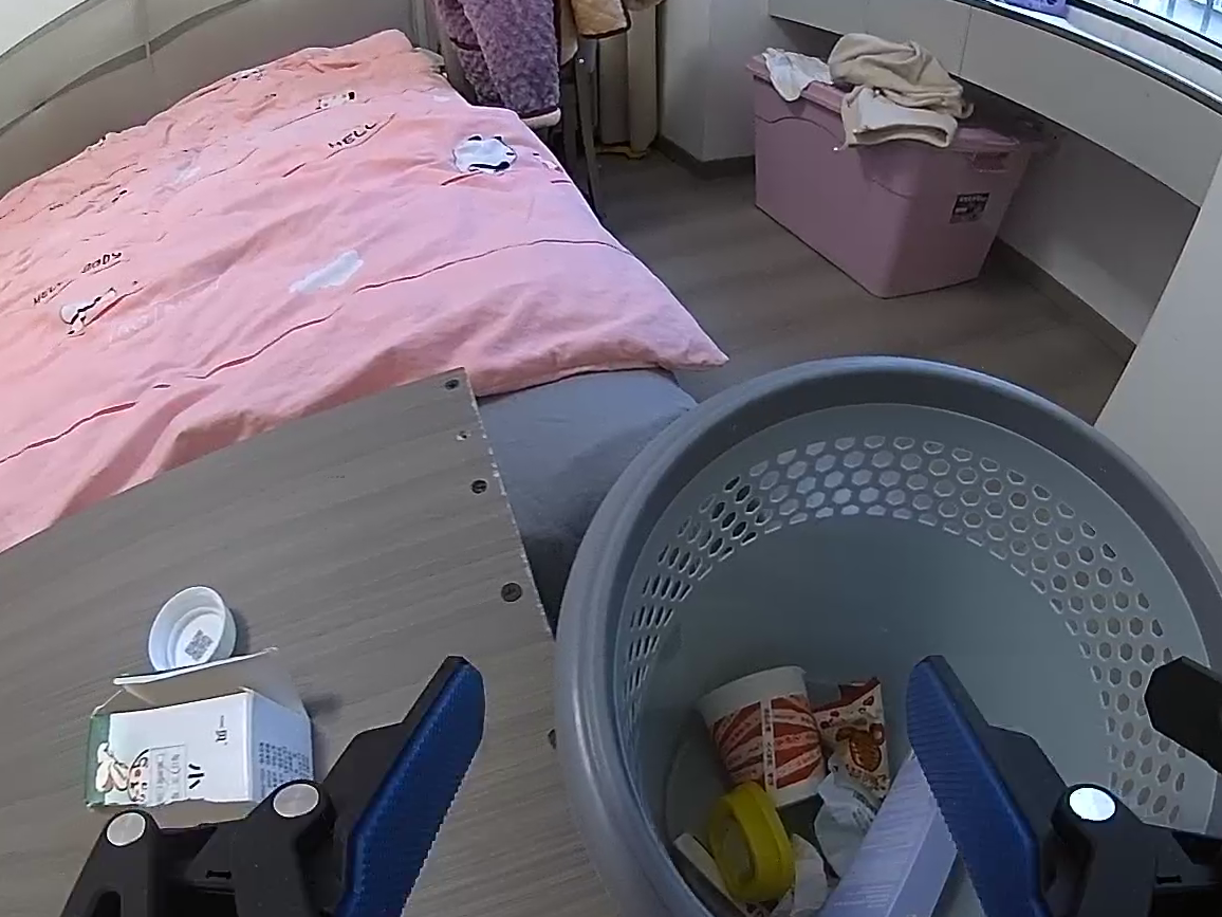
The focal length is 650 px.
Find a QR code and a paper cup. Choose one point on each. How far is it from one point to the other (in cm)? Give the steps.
QR code: at (277, 763), depth ~ 16.1 cm
Paper cup: at (758, 719), depth ~ 36.7 cm
Gap across the image ~ 17.2 cm
Depth gap = 36.7 - 16.1 = 20.6 cm
Straight-line distance = sqrt(gap across the image**2 + depth gap**2) = sqrt(17.2**2 + 20.6**2) = 26.8 cm
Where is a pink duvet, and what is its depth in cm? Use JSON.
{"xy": [259, 257], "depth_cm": 55.9}
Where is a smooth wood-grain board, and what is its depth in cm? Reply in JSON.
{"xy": [348, 533], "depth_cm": 23.7}
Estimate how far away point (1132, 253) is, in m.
1.257
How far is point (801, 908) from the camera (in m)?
0.303
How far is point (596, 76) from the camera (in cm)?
177.2
